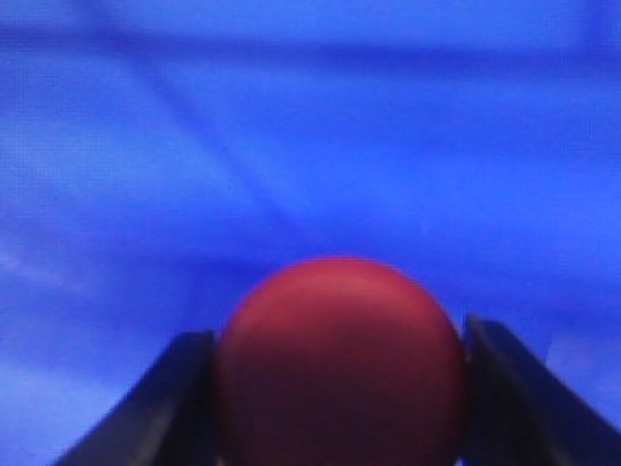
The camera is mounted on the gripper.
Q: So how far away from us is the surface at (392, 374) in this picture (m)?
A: 0.103
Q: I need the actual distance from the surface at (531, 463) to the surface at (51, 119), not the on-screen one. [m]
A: 0.103
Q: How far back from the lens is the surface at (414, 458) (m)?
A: 0.102
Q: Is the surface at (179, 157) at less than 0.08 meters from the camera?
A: nope
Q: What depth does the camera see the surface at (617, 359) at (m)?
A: 0.201
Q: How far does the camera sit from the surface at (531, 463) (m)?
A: 0.085
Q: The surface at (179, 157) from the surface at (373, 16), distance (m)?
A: 0.070
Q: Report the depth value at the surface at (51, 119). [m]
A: 0.144
